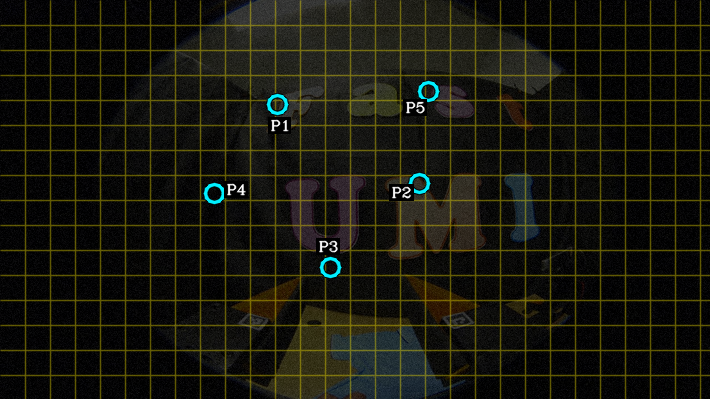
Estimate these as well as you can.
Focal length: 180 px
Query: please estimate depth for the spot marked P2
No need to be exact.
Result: 533 mm.
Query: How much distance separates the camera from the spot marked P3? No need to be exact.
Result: 583 mm.
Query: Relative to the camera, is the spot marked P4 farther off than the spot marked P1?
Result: No.
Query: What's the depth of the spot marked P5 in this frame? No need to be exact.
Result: 624 mm.
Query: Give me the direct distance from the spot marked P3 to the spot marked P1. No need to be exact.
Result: 1001 mm.
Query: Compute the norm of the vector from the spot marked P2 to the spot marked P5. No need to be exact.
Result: 539 mm.
